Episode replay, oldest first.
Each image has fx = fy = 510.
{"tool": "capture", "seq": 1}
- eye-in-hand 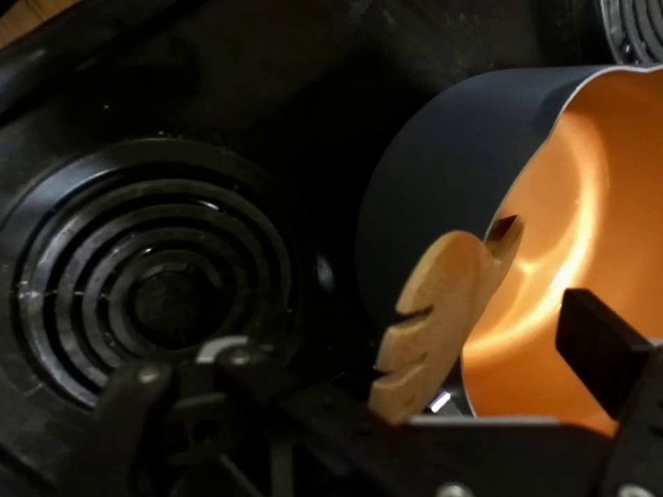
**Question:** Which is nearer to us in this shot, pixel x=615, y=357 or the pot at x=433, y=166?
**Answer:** Pixel x=615, y=357

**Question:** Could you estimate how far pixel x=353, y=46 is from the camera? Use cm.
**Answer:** 29.8 centimetres

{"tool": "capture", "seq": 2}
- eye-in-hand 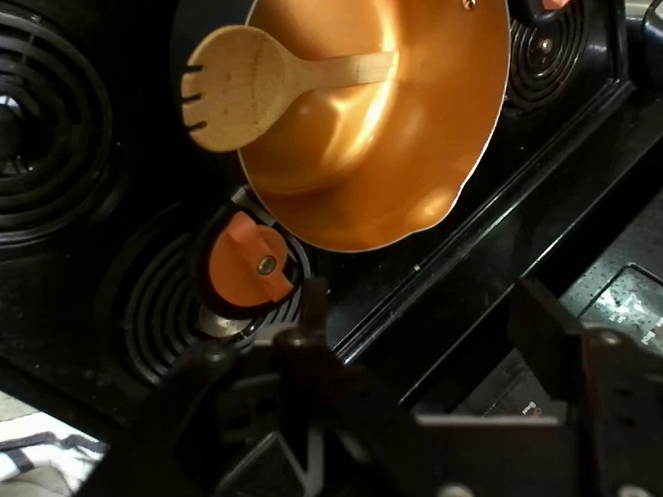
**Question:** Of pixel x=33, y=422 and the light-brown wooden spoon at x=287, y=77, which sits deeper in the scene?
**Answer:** Pixel x=33, y=422

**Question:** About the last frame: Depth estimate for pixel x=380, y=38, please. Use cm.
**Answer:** 46.0 centimetres

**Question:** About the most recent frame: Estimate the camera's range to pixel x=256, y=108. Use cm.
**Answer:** 27.2 centimetres

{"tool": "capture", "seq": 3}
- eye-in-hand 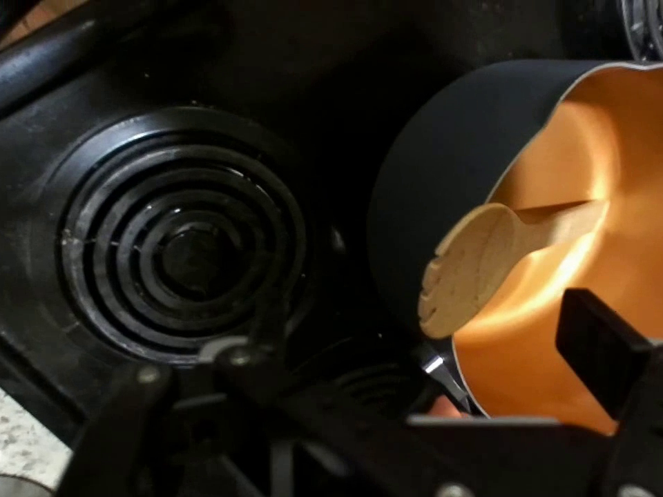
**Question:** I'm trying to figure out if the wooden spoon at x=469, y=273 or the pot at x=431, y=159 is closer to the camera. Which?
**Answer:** The wooden spoon

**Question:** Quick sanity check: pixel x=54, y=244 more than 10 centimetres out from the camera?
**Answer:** Yes

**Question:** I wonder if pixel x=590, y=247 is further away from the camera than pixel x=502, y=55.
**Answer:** Yes

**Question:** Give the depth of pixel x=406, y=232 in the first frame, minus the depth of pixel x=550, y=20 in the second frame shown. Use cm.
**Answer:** -10.7 centimetres

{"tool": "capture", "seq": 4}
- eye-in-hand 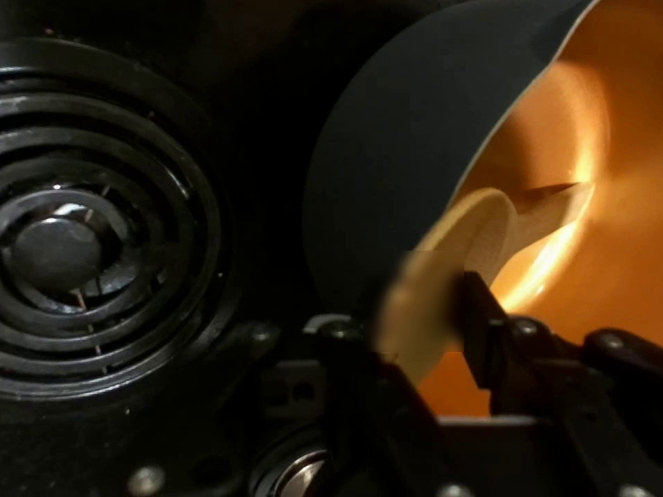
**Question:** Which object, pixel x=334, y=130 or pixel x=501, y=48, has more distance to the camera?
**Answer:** Pixel x=334, y=130

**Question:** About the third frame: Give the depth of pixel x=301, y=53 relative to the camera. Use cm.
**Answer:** 30.4 centimetres

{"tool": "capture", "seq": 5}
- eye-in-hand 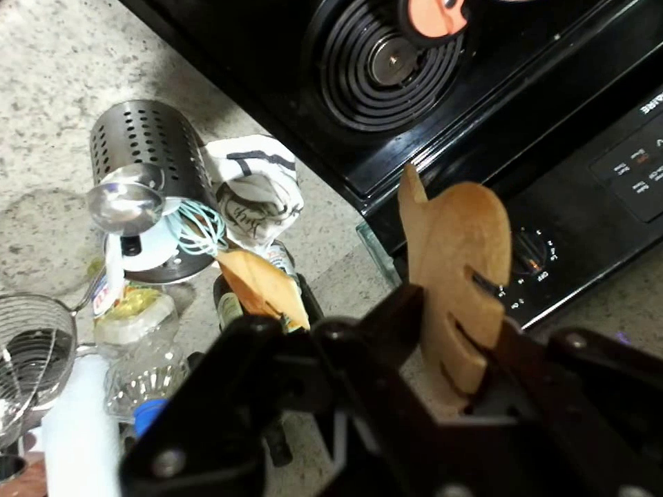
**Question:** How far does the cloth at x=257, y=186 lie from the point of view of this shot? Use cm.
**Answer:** 66.9 centimetres

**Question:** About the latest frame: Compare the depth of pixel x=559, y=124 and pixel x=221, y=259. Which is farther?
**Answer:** Pixel x=559, y=124

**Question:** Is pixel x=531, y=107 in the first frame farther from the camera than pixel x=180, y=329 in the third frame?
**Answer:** No

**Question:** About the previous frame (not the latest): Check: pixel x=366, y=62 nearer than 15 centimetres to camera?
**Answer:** No

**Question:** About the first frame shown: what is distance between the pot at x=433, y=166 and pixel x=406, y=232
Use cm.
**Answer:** 3.6 centimetres

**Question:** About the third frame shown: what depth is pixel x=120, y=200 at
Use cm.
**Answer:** 29.1 centimetres

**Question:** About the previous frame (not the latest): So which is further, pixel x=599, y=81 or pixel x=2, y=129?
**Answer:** Pixel x=599, y=81

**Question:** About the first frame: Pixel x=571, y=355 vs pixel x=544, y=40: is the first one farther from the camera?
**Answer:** No

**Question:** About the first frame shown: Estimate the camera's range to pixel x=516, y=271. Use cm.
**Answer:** 40.6 centimetres

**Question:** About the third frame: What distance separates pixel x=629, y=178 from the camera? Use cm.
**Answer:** 40.0 centimetres

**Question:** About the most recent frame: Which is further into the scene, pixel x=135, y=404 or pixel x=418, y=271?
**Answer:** Pixel x=135, y=404

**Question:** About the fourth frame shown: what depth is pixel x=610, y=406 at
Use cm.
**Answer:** 9.2 centimetres

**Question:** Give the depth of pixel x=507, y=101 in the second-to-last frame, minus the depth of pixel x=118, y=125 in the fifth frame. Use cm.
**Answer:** -37.7 centimetres

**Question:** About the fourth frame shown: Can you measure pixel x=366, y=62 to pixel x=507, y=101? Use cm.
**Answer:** 10.6 centimetres

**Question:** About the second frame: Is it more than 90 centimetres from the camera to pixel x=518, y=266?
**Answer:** No

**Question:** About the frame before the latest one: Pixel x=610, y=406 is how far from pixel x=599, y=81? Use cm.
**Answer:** 28.5 centimetres

